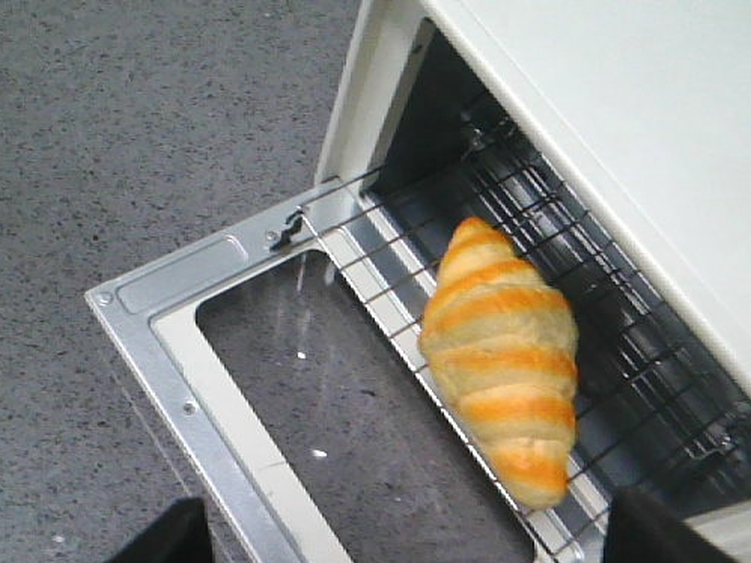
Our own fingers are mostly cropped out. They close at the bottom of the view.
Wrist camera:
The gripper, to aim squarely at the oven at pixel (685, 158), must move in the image up.
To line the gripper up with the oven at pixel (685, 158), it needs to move 5 inches to the right.
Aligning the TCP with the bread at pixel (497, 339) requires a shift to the right.
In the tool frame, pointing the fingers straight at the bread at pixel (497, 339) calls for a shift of 2 inches to the right and 2 inches down.
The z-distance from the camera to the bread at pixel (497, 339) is 14 inches.
